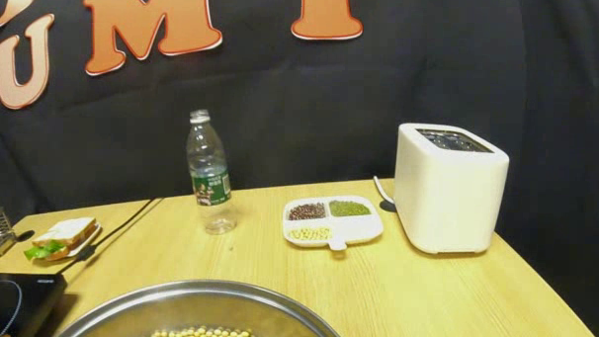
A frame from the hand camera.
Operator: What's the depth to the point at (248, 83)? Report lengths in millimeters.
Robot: Maybe 642 mm.
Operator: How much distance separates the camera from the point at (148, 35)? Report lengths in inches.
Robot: The depth is 22.8 in.
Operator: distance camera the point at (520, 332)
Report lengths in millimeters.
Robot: I'd say 226 mm.
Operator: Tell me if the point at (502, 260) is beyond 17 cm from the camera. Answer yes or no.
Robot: Yes
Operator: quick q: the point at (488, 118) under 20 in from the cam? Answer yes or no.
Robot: No
